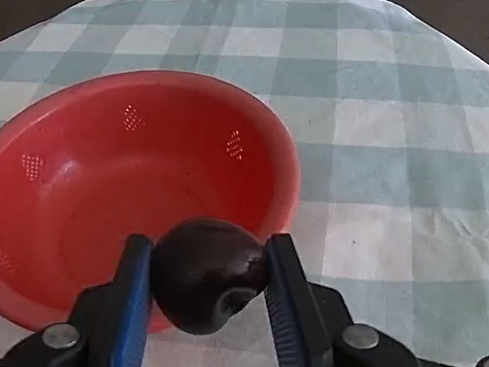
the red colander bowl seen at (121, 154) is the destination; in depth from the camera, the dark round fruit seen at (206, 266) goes farther
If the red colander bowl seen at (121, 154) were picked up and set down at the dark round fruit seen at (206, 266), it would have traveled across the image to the right.
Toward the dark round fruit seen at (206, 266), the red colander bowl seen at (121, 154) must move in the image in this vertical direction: down.
